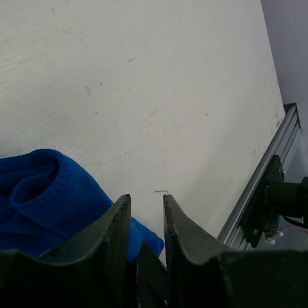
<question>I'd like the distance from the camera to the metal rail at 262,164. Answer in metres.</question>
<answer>0.487 metres from the camera.</answer>
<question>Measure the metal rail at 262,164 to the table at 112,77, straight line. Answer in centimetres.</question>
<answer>Just about 36.8 centimetres.</answer>
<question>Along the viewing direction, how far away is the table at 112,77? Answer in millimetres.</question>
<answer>It's 238 millimetres away.</answer>
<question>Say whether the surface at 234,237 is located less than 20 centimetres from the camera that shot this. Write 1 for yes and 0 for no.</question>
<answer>0</answer>
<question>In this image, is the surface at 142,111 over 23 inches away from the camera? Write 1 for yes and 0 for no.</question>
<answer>0</answer>
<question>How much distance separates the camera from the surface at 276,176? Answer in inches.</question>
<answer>Around 20.1 inches.</answer>
